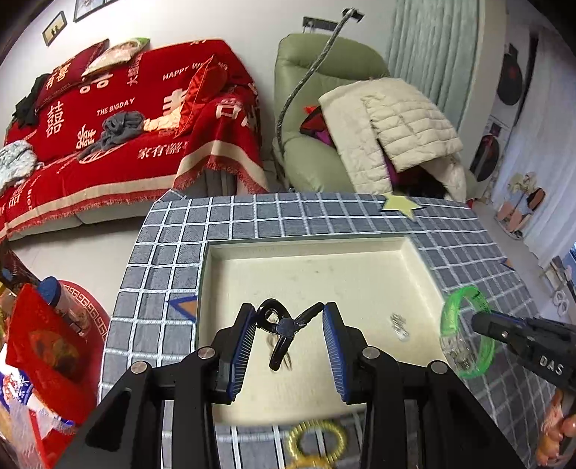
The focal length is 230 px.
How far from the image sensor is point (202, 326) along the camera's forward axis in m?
0.205

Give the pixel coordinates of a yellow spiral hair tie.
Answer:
[317,437]

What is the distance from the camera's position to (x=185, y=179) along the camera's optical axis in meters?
0.786

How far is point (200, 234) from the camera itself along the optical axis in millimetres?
334

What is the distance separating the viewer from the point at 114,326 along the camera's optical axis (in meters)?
0.202

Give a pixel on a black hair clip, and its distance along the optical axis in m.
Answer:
(283, 329), 0.128 m

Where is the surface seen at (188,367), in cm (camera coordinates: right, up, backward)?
(-3.3, -4.4, -6.2)

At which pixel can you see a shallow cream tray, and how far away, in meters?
[417, 255], 0.294 meters

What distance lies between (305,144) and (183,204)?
20.41 inches

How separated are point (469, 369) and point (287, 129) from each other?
0.984m

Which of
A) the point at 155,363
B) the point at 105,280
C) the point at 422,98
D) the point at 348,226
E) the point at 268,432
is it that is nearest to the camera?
the point at 268,432

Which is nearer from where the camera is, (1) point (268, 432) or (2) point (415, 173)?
(1) point (268, 432)

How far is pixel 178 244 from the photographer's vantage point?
0.315m

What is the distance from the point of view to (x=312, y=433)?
153mm

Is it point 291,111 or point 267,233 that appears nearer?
point 267,233

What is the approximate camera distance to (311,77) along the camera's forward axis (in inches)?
38.89

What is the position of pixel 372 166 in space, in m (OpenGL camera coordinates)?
(0.247, 0.202, -0.624)

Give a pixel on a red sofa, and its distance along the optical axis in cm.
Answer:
(119, 117), 88.0 cm

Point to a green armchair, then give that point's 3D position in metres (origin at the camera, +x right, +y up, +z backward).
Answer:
(299, 160), at (0.036, 0.235, -0.700)

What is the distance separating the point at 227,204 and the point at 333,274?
217 mm

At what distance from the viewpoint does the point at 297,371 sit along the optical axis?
0.652 ft

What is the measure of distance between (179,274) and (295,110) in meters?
0.953
